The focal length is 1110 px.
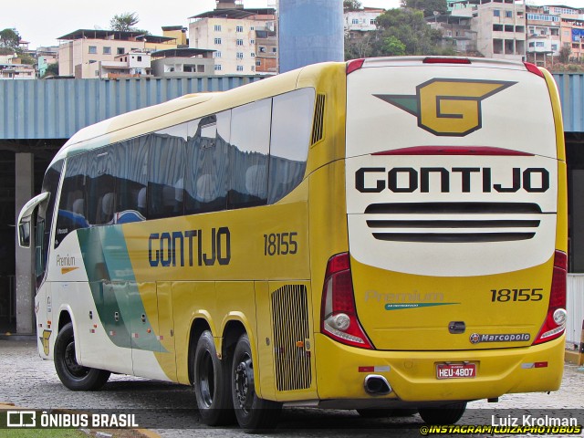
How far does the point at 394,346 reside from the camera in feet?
32.2

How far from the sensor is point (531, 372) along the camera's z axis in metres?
10.1

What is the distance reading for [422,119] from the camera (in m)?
9.98

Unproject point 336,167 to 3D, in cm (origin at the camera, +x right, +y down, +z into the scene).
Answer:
(39, -46, 990)

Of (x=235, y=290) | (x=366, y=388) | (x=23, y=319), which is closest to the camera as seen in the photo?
(x=366, y=388)

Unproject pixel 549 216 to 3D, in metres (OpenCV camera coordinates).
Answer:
(2.39, -0.02, 10.33)

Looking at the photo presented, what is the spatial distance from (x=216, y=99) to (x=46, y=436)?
4.25 m

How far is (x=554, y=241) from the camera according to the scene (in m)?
10.4

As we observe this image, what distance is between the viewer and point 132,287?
14.7m

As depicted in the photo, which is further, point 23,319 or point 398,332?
point 23,319

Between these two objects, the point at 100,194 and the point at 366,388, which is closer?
the point at 366,388

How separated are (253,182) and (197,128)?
1.85 meters

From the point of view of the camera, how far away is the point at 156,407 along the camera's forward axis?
47.2 feet

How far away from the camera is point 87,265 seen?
16391 millimetres

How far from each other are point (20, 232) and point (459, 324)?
11169 millimetres

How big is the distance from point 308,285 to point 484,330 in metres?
1.63

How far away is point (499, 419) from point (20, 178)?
926 inches

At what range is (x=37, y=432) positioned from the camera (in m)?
11.1

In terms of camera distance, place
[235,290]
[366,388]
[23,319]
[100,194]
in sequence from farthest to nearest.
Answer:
[23,319], [100,194], [235,290], [366,388]

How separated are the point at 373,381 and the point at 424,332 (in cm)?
63

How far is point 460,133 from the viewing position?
10031 mm

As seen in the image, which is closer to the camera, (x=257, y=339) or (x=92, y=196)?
(x=257, y=339)

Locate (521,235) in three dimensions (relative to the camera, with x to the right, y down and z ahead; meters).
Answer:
(2.10, 0.15, 10.19)
